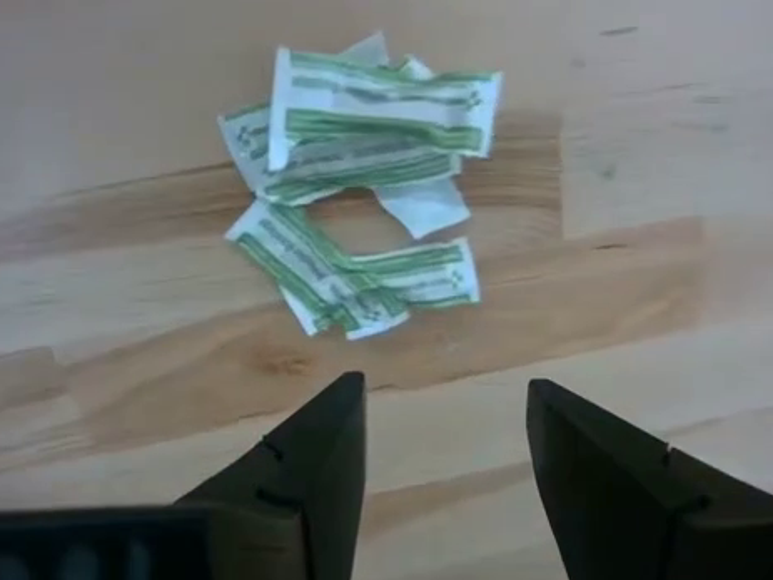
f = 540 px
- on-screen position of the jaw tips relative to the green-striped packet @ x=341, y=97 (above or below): below
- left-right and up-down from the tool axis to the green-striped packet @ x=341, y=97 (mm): left by 27 / up by 58
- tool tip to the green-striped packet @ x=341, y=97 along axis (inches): 2.1
